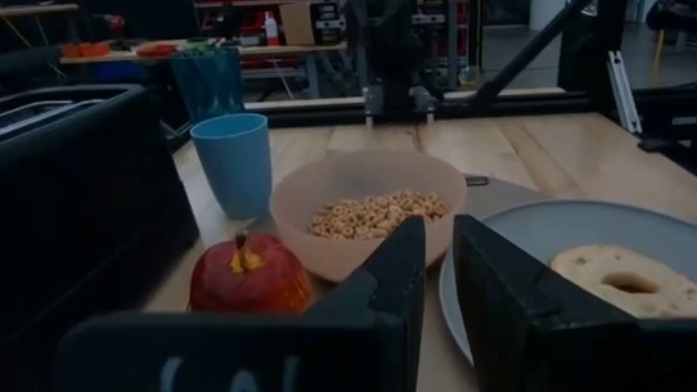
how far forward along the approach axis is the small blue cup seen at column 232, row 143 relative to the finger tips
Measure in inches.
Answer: 11.9 in.
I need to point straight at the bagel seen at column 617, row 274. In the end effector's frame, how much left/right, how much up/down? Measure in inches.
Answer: Right by 6.0 in and down by 5.3 in.
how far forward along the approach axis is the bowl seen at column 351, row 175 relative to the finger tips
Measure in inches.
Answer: 12.4 in.
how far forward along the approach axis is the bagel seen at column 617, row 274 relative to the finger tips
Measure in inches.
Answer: 7.0 in.
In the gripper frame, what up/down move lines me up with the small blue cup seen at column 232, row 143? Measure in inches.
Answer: Down by 2.6 in.
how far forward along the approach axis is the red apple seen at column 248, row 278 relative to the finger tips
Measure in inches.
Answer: 4.4 in.
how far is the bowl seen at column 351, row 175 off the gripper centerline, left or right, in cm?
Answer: Left by 7.1 cm.
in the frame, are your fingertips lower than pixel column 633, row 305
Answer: No.
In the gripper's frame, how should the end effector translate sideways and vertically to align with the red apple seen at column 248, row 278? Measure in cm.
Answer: Left by 10.5 cm and down by 9.2 cm.
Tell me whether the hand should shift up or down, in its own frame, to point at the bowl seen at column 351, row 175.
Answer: Down.
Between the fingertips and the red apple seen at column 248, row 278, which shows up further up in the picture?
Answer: The fingertips.
